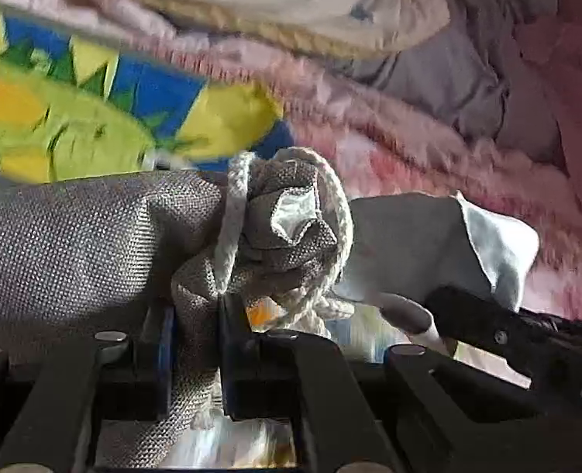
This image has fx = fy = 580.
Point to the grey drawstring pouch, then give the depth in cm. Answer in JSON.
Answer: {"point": [49, 250], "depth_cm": 13.5}
